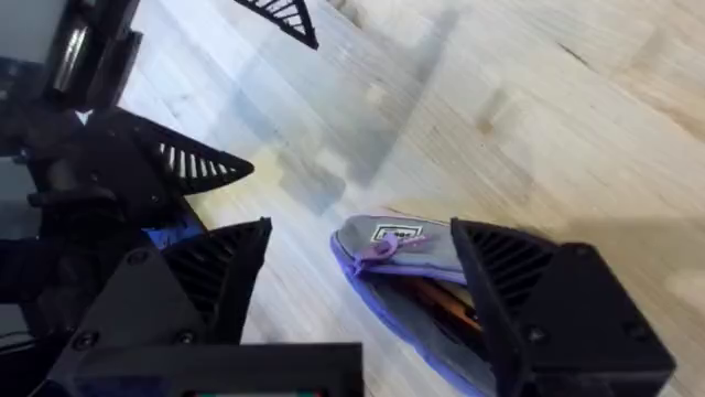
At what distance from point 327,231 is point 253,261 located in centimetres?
24.4

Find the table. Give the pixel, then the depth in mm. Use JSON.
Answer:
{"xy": [529, 99], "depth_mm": 330}

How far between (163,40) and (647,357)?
1.941 ft

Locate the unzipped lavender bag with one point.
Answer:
(413, 280)

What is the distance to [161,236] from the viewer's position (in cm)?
50.2

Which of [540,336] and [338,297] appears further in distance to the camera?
[338,297]

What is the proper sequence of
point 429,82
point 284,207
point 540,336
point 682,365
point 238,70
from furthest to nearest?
point 238,70, point 284,207, point 429,82, point 682,365, point 540,336

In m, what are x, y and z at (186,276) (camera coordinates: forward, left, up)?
(0.139, 0.059, -0.029)

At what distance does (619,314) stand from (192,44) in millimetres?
532

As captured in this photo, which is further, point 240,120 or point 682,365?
point 240,120

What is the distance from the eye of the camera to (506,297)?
0.418 ft

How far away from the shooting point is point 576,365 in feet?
0.326

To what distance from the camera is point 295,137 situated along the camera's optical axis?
0.431 metres

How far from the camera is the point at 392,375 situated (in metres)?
0.373

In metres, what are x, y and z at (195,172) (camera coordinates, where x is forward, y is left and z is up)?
(0.271, 0.109, 0.013)

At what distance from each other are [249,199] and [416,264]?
250 millimetres

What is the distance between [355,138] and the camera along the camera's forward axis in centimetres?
39.9

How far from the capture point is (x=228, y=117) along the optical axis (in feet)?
1.555

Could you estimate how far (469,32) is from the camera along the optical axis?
0.353 meters
